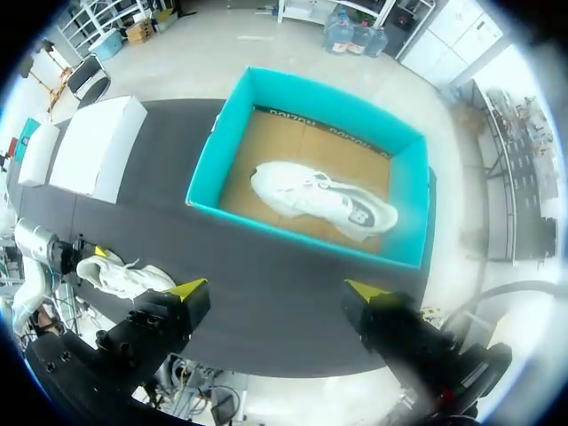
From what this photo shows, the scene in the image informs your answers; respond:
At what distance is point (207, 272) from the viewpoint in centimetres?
38.0

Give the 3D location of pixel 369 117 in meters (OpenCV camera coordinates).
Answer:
(0.193, -0.204, 0.324)

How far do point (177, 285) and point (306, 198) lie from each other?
0.345 m

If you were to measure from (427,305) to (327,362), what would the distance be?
1.251 feet

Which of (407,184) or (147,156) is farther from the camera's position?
(147,156)

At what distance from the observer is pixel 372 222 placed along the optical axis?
1.199ft

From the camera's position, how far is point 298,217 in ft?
1.319

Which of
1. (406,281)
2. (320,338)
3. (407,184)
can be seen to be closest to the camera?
(407,184)

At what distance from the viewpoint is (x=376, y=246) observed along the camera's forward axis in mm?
403

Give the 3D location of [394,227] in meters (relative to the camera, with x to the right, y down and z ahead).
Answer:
(0.266, 0.031, 0.369)

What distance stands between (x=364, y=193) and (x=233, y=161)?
0.285 metres

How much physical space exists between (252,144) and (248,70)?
0.174 meters

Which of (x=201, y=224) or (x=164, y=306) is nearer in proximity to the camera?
(x=164, y=306)

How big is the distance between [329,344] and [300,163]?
45.7cm

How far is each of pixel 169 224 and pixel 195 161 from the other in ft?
0.529

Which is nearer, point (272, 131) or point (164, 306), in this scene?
point (164, 306)

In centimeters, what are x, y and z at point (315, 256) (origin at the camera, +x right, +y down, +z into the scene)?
(8.2, 9.3, 40.1)

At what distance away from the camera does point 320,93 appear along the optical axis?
0.308m

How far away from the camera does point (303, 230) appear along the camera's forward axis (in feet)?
1.309

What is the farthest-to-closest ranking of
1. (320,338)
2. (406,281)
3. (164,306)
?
(406,281), (320,338), (164,306)

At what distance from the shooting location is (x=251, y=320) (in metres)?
0.375

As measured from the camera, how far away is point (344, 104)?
315 mm

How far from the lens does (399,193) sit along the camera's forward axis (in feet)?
1.227
